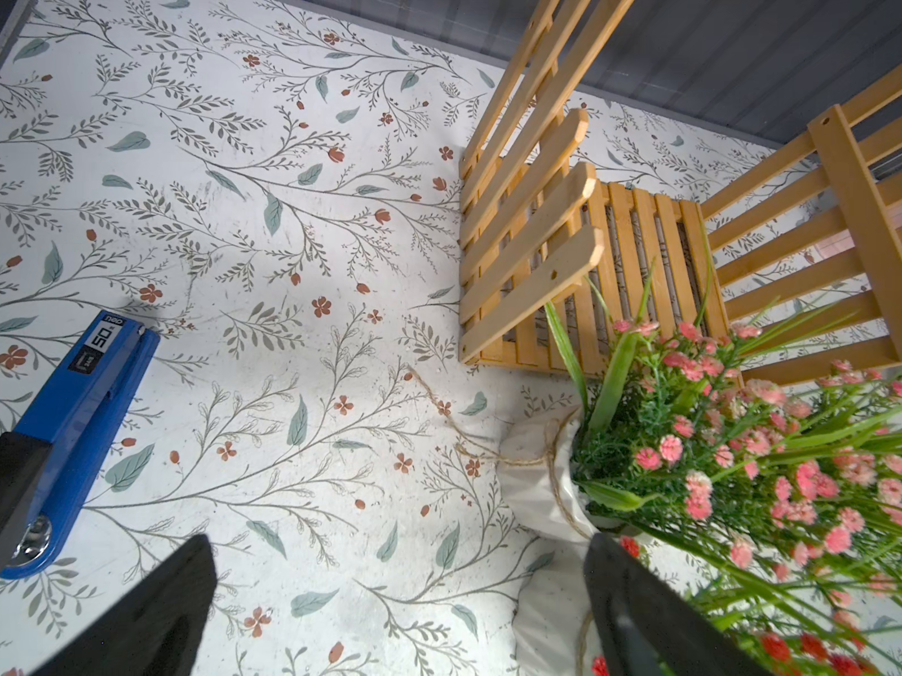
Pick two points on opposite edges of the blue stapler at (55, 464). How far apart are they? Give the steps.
Real span ≈ 5.8 cm
Endpoints: (6, 432), (89, 487)
Span in the image = √((89 − 6)² + (487 − 432)²) = 100 px
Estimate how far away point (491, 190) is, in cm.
30.6
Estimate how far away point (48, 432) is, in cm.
20.9
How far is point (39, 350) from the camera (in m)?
0.260
